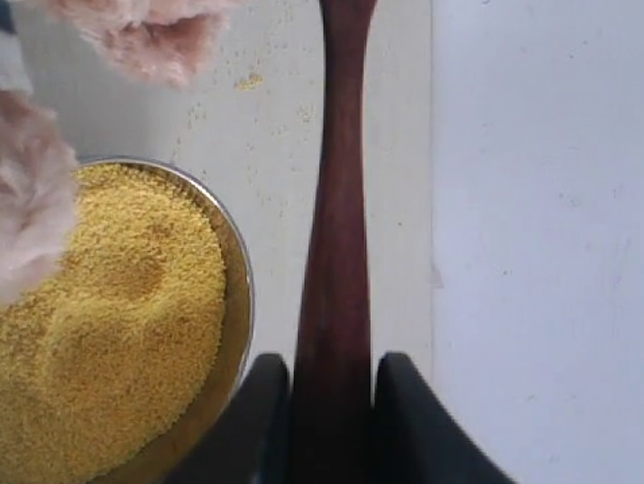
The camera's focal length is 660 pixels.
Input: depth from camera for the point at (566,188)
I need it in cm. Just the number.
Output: 48.9
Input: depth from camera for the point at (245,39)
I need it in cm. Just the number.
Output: 38.5
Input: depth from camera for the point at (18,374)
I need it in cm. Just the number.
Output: 25.6
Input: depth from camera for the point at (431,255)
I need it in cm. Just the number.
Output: 57.5
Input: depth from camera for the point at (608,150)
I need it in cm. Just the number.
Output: 46.5
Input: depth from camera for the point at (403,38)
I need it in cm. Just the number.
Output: 51.3
